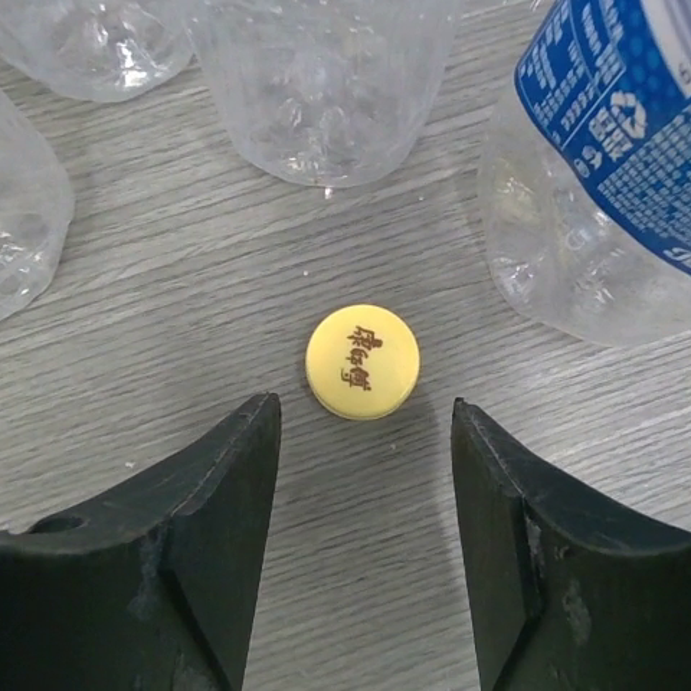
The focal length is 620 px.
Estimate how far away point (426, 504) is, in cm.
16.6
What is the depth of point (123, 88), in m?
0.17
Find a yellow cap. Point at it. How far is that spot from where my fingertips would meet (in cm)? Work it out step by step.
Where the fingertips would meet: pixel (361, 418), depth ≈ 14.9 cm
Yellow cap: pixel (364, 359), depth ≈ 15.9 cm
Forward = object depth - fingertip depth = 15.9 - 14.9 = 1.0 cm
Right of the fingertips ≈ 0.1 cm
Down from the fingertips ≈ -1.4 cm
Distance = √(forward² + right² + down²) = √(1.0² + 0.1² + (-1.4)²) = 1.7 cm
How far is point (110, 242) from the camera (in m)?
0.17
